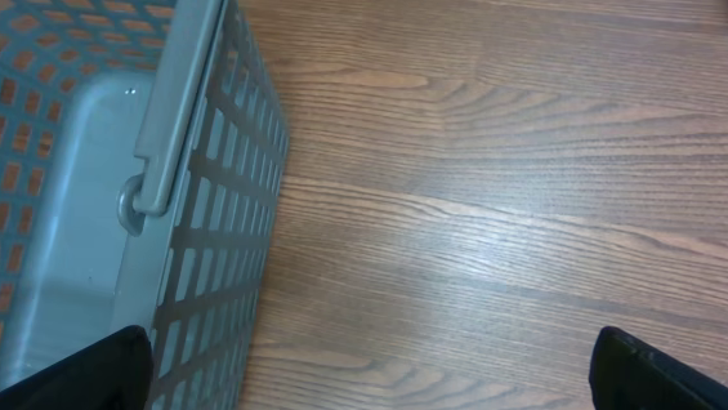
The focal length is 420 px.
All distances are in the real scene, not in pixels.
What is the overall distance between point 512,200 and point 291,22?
29.5 cm

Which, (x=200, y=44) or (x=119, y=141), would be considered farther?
(x=119, y=141)

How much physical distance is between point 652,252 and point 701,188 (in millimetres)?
77

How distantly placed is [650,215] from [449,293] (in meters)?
0.20

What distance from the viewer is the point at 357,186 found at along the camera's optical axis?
16.46 inches

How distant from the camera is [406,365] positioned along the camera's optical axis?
393 mm

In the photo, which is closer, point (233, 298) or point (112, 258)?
point (233, 298)

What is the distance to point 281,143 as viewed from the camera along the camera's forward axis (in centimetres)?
38.4

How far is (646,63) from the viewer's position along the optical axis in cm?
41.0

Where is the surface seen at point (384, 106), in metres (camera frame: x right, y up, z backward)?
(0.021, 0.100, -0.426)

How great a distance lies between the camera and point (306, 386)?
399mm

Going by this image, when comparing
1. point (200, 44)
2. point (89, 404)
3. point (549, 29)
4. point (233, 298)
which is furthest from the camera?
point (549, 29)

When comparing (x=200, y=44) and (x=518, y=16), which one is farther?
(x=518, y=16)

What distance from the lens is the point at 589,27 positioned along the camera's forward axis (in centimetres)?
41.9

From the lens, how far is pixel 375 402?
39.2 centimetres

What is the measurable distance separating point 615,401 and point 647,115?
0.41 metres

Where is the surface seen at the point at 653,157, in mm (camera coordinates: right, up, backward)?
(279, 45, -398)

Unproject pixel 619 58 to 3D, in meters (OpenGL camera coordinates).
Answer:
(0.255, 0.146, -0.413)

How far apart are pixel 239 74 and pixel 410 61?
24.1 cm

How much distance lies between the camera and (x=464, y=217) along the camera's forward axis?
15.98 inches

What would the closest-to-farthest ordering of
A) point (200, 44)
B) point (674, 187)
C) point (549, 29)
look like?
point (200, 44) < point (674, 187) < point (549, 29)

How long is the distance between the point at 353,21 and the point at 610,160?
294 millimetres

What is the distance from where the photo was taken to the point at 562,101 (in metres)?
0.41
